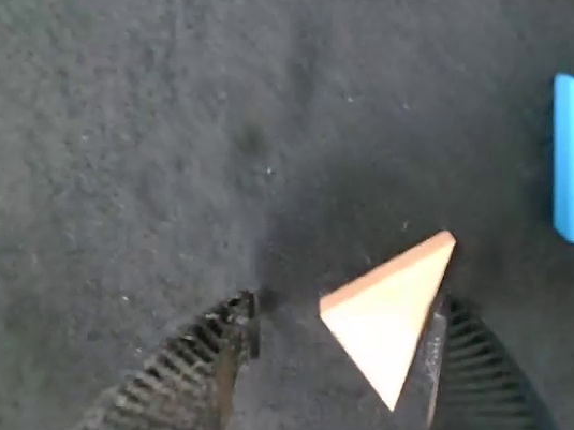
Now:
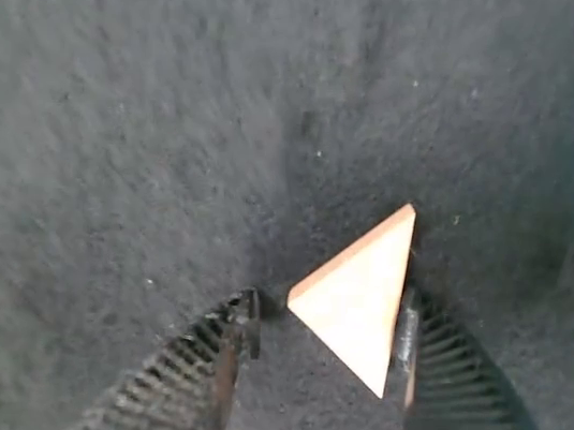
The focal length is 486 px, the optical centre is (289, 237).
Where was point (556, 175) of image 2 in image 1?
[493, 177]
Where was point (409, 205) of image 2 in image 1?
moved
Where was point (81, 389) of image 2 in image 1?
[70, 402]
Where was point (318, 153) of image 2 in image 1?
[268, 171]
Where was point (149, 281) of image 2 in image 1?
[126, 298]
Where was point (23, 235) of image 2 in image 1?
[6, 260]
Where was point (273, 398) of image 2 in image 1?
[250, 403]
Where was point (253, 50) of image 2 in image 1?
[199, 79]
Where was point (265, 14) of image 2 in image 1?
[206, 46]
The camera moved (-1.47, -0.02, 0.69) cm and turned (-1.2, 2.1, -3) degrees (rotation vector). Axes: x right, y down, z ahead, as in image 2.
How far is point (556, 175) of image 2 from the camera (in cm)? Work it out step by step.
Match in image 1: (493, 177)
Lens distortion: small
With the camera's turn undone = (493, 177) rotated by (1.2, -2.1, 3) degrees = (476, 178)
Parallax in x = 476 - 556 = -80 px
Pixels from centre = 476 - 289 = 187 px
Depth = (focal length * move right - pixels from centre * move ahead) / parallax = (486 * (-1.47) - 187 * 0.69) / (-80) = (-714.42 - 129.03) / (-80) = -843.45 / (-80) = 10.5 cm
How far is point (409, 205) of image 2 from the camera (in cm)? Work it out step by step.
Match in image 1: it moved, so can't triangulate
Depth ~ 11.2 cm
